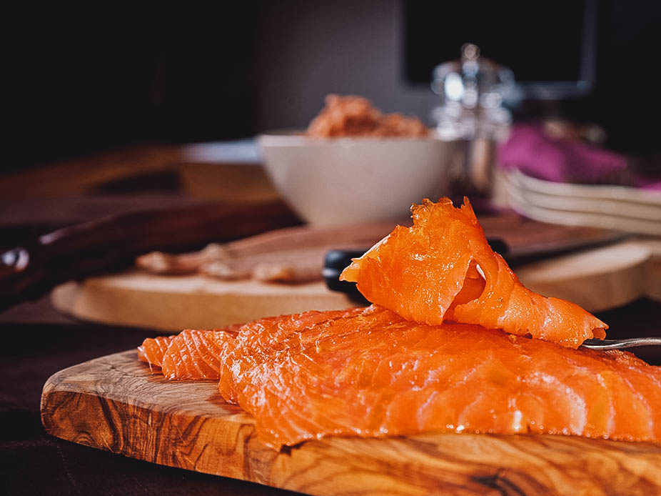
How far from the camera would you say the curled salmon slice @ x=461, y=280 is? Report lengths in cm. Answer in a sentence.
Seen from the camera, the curled salmon slice @ x=461, y=280 lies at a depth of 51.5 cm.
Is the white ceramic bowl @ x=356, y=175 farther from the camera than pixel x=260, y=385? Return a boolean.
True
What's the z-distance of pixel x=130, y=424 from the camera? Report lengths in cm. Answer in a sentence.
From the viewpoint of this photo, pixel x=130, y=424 is 51.3 cm away.
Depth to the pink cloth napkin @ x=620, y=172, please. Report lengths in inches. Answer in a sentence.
From the lens, the pink cloth napkin @ x=620, y=172 is about 34.1 in away.
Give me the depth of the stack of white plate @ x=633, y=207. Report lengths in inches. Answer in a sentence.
The camera is separated from the stack of white plate @ x=633, y=207 by 32.9 in.
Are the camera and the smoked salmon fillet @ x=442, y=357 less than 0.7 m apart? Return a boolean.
True
